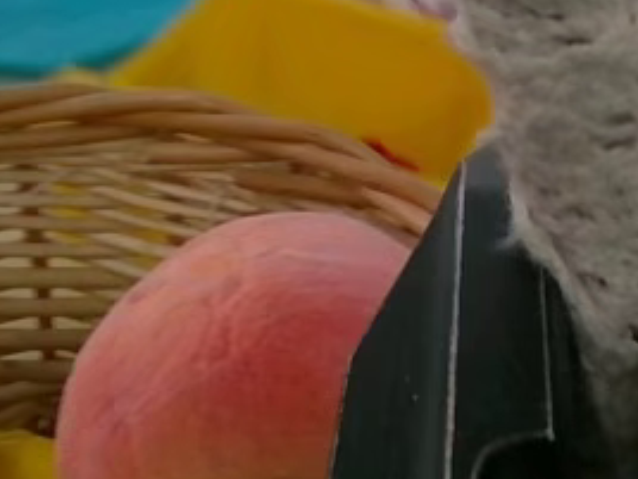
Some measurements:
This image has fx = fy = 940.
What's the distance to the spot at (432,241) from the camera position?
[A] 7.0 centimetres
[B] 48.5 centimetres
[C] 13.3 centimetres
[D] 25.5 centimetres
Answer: [A]
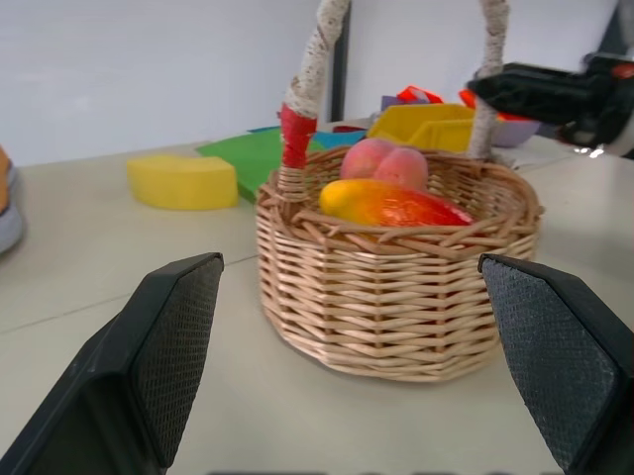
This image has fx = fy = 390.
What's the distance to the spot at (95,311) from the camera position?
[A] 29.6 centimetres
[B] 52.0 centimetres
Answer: [A]
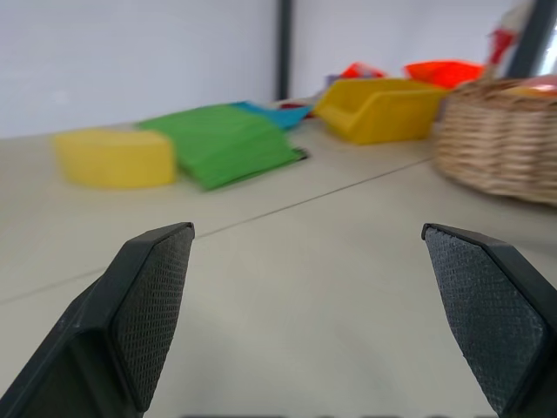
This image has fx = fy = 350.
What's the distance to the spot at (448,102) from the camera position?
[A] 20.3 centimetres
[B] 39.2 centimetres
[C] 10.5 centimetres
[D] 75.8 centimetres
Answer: [B]
